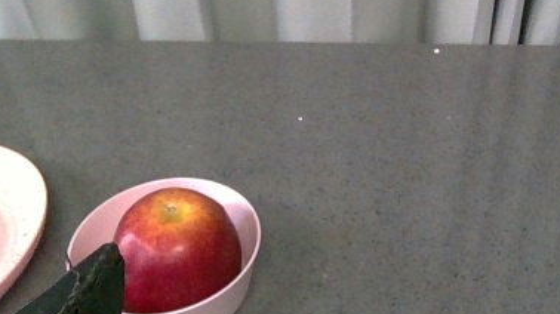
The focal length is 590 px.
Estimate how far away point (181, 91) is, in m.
0.619
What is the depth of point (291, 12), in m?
0.697
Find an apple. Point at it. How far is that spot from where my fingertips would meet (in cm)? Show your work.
Where the fingertips would meet: pixel (365, 261), depth ≈ 10.0 cm
Apple: pixel (178, 239), depth ≈ 33.6 cm
Ahead = object depth - fingertip depth = 33.6 - 10.0 = 23.6 cm
Right of the fingertips ≈ -8.8 cm
Down from the fingertips ≈ 4.0 cm
Total distance = √(ahead² + right² + down²) = √(23.6² + (-8.8)² + 4.0²) = 25.5 cm
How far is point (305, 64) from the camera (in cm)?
67.9
